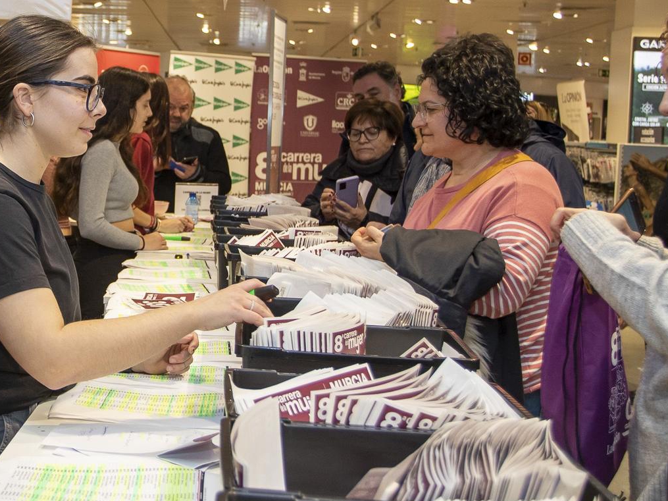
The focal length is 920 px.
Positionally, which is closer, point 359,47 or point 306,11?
point 306,11

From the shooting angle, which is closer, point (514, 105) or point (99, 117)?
point (99, 117)

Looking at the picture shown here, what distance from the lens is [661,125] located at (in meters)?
11.5

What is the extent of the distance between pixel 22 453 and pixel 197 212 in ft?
15.1

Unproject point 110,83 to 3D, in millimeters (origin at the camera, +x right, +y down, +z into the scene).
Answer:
(-1072, -801, 4375)

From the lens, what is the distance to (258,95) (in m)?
11.0

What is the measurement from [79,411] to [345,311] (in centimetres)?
53

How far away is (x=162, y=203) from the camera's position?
6.17m

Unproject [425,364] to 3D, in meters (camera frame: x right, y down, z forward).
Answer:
(0.14, 0.17, 1.41)

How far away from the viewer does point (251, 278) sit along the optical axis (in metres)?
2.17

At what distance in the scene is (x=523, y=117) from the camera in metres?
2.49

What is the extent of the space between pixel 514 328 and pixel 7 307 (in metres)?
1.19

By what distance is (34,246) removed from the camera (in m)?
1.60

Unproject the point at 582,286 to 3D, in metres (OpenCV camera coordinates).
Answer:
(0.47, 0.07, 1.83)

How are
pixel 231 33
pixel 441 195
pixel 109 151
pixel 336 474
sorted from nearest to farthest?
pixel 336 474
pixel 441 195
pixel 109 151
pixel 231 33

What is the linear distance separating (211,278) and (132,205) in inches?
64.9

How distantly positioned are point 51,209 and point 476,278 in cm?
91

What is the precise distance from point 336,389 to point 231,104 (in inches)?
316

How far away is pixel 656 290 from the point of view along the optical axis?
4.89 ft

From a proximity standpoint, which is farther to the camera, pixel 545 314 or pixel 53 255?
pixel 545 314

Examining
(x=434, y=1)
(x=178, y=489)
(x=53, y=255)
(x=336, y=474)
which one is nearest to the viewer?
(x=336, y=474)

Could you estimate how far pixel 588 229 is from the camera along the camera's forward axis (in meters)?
1.68

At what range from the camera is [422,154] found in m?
3.86
